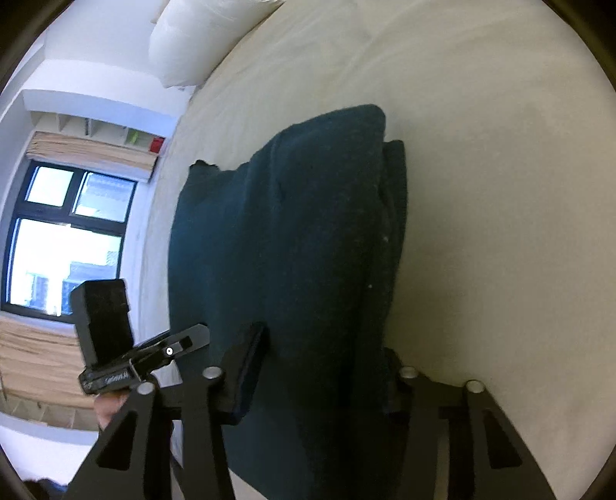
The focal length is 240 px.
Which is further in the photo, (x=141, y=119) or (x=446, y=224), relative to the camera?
(x=141, y=119)

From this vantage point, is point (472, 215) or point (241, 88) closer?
point (472, 215)

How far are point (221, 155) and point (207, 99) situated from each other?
1.590 feet

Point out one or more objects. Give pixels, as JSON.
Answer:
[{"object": "window", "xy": [65, 246]}]

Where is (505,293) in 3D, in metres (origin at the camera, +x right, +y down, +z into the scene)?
(0.088, 0.012, 0.079)

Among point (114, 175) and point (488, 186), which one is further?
point (114, 175)

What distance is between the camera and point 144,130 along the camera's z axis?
59.67 inches

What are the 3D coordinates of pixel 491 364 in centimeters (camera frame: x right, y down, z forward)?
(8.3, 4.4, 7.8)

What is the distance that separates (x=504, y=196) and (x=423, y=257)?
0.183 feet

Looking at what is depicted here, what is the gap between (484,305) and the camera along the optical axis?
0.086 meters

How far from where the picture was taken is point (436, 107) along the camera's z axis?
4.37 inches

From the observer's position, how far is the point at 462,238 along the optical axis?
0.098 m

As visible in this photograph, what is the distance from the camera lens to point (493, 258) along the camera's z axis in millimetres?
86

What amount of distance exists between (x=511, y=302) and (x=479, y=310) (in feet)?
0.056

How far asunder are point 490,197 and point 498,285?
4.4 centimetres

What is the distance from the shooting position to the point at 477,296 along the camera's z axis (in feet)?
0.293

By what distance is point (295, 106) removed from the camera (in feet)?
0.751

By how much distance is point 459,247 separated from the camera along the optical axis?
0.325 ft
